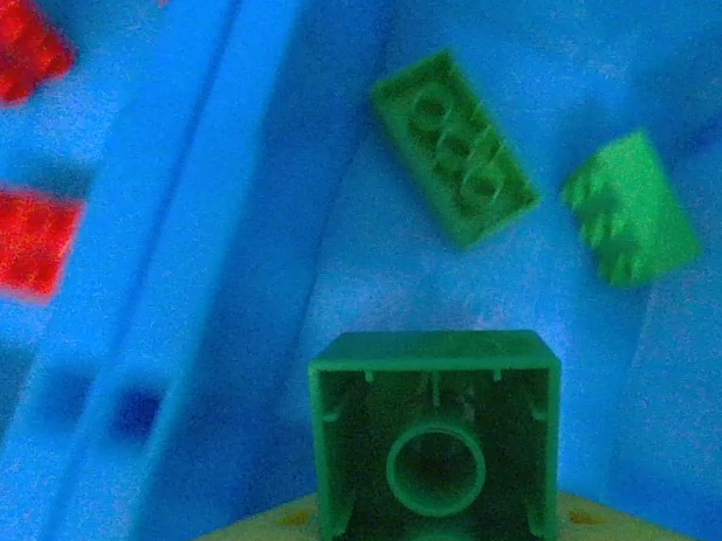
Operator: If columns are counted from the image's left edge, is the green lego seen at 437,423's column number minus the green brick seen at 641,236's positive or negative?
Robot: negative
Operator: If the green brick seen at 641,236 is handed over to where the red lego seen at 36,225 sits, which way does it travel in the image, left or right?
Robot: left
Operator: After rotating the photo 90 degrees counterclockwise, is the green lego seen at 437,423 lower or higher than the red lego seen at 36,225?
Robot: higher
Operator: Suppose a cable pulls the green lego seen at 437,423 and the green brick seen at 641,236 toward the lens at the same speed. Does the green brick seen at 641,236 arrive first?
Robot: no
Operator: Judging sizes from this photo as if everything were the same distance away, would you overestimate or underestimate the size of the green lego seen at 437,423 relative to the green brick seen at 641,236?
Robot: overestimate
